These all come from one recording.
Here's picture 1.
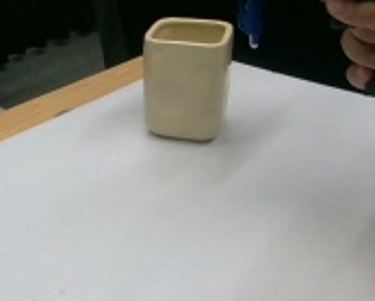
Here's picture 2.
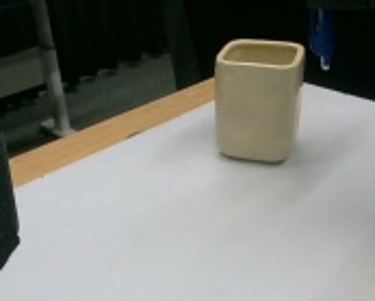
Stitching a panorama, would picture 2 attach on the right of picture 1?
no
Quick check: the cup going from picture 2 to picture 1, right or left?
left
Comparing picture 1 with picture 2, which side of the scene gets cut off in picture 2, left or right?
right
